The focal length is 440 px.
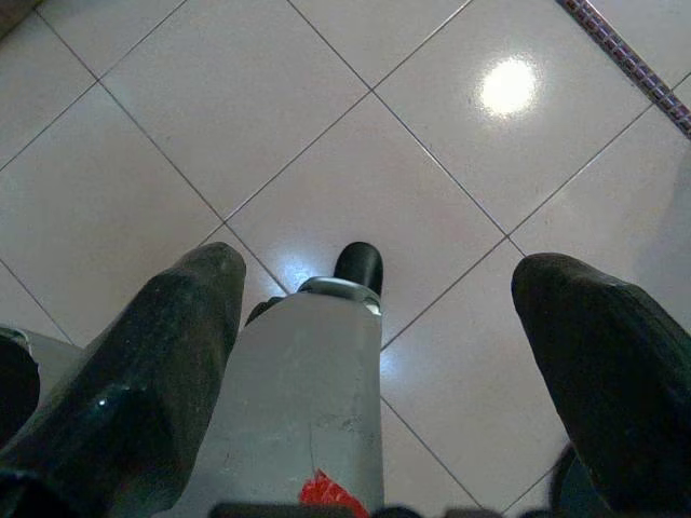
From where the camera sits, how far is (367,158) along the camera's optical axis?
0.62m

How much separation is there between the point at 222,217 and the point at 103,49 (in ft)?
0.99

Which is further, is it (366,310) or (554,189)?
(554,189)

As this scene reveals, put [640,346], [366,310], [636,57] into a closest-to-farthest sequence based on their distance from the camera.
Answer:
[640,346], [366,310], [636,57]

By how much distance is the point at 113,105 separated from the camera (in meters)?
0.64

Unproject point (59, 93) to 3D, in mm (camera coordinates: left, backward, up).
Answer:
(423, -644, 238)

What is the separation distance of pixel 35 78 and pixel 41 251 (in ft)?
0.84

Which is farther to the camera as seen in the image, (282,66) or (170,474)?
(282,66)

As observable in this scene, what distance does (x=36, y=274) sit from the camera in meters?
0.64

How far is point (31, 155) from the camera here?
25.32 inches

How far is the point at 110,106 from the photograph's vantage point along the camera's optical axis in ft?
2.10

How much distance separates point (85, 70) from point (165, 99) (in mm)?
126

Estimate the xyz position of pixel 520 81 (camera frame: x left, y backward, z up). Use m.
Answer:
(-0.247, -0.614, 0.244)

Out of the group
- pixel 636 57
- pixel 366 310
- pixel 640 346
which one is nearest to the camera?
pixel 640 346

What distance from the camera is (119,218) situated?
640 millimetres

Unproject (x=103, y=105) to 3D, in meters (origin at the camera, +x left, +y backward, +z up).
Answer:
(0.357, -0.640, 0.219)

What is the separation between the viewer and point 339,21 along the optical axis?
0.63 meters

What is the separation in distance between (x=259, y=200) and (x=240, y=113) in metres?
0.13

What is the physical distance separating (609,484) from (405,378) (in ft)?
1.88

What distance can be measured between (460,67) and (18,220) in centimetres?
68.0

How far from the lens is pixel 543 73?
612 mm

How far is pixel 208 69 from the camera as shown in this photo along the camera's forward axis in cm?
63.2
